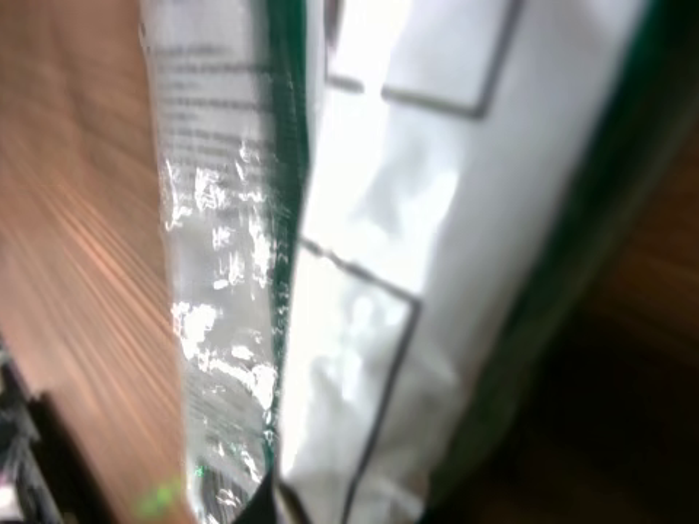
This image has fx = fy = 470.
How long would a straight line from the surface at (264, 120) to the surface at (125, 290) be? Tell me briefly.
=> Measured point to point, the surface at (264, 120) and the surface at (125, 290) are 12.8 centimetres apart.
How long would a straight line from the surface at (273, 37) to the surface at (251, 237) be? Tell me briefly.
=> Measured point to point, the surface at (273, 37) and the surface at (251, 237) are 4.8 centimetres apart.
How long would a straight line from the surface at (666, 437) to the surface at (233, 188) be? Tell me briefly.
=> Measured point to point, the surface at (666, 437) and the surface at (233, 188) are 10.4 centimetres apart.
